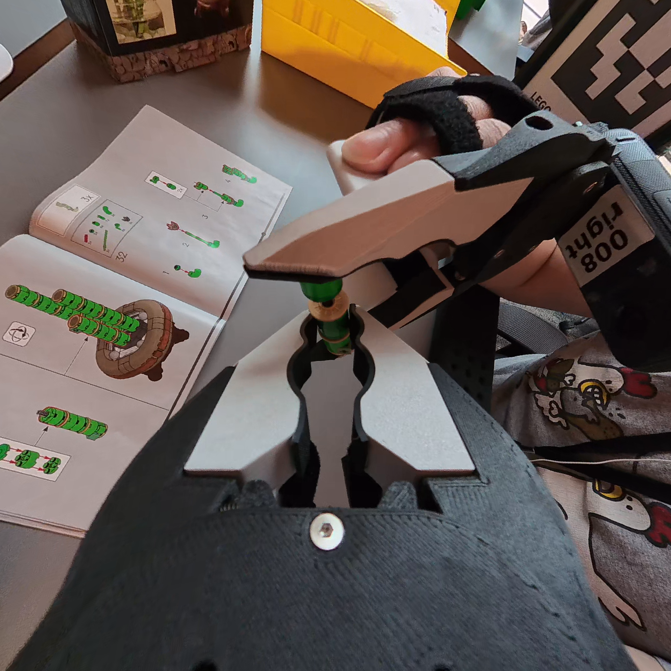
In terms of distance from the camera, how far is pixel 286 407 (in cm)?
7.9

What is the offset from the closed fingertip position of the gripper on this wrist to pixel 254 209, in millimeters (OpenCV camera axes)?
(-93, -132, 175)

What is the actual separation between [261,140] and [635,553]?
56.9 centimetres

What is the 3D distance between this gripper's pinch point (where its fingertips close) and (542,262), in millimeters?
315

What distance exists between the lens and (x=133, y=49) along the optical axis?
289mm

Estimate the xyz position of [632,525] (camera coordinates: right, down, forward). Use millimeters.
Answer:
(264, 168, 250)

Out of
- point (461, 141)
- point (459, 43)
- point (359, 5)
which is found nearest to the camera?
point (461, 141)

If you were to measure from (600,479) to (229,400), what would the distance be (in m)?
0.378

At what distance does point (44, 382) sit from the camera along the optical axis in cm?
22.1

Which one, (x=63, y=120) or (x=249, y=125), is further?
(x=249, y=125)

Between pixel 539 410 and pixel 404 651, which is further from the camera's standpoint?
pixel 539 410

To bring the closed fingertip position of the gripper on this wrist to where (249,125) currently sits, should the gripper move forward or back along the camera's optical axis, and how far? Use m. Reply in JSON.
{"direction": "forward", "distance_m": 0.202}

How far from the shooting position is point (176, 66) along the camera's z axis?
1.077 ft

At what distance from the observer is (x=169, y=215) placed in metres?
0.289

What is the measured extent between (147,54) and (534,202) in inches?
16.51

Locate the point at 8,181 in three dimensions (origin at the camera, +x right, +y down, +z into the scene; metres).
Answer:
(-0.286, -0.134, 0.246)

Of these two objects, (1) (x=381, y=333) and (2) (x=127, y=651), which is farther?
(1) (x=381, y=333)

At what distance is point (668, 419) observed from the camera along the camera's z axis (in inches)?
10.21

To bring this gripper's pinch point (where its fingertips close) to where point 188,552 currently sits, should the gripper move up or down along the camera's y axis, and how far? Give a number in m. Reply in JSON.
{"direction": "down", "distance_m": 0.051}

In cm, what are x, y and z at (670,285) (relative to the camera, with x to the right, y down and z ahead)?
(12.8, -1.9, 10.8)

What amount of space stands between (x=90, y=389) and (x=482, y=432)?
28.6 centimetres

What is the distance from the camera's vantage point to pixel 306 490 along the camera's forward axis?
27.1cm

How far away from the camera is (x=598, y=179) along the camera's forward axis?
118 mm

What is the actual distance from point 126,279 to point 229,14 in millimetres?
343

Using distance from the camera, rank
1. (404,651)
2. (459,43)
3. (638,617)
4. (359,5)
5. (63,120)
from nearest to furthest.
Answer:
(404,651) → (638,617) → (63,120) → (359,5) → (459,43)

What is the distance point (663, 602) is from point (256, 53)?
28.44 inches

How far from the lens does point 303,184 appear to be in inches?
14.28
